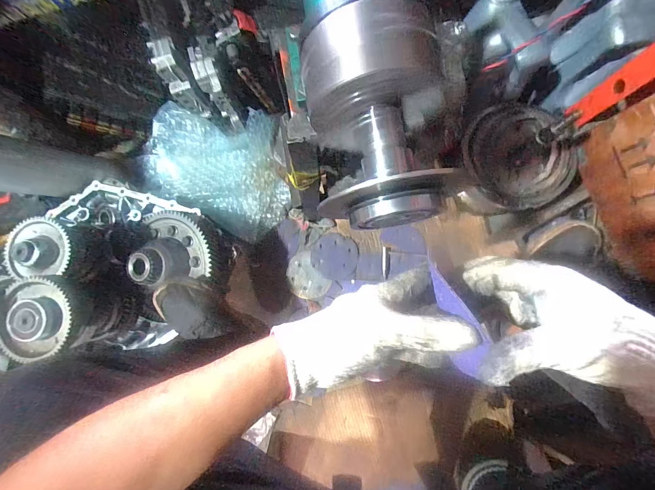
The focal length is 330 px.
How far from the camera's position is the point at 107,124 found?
839mm

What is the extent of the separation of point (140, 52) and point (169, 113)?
190 millimetres

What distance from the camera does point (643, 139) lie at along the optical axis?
1.682ft

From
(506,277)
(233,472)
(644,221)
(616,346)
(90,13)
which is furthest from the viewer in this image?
(90,13)

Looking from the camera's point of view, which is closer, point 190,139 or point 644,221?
point 644,221

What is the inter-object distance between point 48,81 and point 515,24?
3.055 ft

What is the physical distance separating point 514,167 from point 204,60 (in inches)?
25.39

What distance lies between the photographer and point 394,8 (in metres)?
0.28

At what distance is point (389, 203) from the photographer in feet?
0.90

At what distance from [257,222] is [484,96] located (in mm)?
569

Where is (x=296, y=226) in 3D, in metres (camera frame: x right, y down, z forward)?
(-0.081, -0.048, 0.846)

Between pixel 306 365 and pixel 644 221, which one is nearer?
pixel 306 365

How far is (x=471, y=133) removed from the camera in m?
0.64

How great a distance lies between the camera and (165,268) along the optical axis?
0.65 metres

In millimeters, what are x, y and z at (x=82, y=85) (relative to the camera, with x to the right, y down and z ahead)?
(-569, -371, 763)

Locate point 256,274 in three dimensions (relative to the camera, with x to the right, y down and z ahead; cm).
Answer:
(-18.8, 7.6, 86.5)

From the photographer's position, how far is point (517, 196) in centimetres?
64.1

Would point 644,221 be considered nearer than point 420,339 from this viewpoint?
No

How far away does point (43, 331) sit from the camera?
0.56 m

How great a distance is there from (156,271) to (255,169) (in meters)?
0.35

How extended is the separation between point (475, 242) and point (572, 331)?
23.20 inches

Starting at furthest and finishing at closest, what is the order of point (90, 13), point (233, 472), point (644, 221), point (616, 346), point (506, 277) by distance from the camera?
point (90, 13), point (644, 221), point (233, 472), point (506, 277), point (616, 346)

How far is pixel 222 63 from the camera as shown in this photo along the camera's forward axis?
65.5 centimetres
